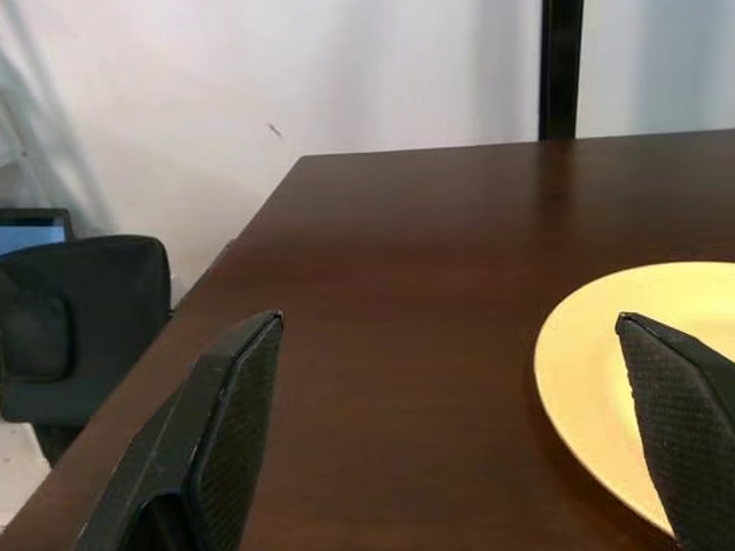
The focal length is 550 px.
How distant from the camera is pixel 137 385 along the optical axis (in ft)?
1.044

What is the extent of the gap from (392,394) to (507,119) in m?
0.807

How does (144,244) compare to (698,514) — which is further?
(144,244)

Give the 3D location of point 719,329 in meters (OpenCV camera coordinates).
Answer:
(0.186, 0.028, 0.280)

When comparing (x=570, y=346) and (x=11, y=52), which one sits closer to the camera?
(x=570, y=346)

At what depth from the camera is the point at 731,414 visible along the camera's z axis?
7.4 cm

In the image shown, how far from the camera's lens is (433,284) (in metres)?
0.365

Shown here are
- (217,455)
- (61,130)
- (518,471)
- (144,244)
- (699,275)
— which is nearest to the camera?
(217,455)

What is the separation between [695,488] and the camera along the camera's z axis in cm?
8.0

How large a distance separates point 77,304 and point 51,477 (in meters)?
0.805

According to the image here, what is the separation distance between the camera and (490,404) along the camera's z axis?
0.262m

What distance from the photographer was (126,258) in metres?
0.921

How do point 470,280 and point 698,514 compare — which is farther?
point 470,280

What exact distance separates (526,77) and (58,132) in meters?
0.941

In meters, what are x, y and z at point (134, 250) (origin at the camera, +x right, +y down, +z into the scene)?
(-0.381, -0.043, 0.909)

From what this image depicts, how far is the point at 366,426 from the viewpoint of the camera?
0.860 feet

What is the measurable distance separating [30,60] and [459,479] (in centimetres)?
120.3

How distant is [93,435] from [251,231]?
236 millimetres

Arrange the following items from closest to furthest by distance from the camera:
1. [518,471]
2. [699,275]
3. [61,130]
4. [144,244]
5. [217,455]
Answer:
[217,455]
[518,471]
[699,275]
[144,244]
[61,130]

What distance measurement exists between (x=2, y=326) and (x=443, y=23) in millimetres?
965

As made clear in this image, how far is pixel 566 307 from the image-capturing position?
29.5cm

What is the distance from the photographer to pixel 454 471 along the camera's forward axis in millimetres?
232

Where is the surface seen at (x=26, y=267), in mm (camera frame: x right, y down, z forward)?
(-621, -16, 1017)
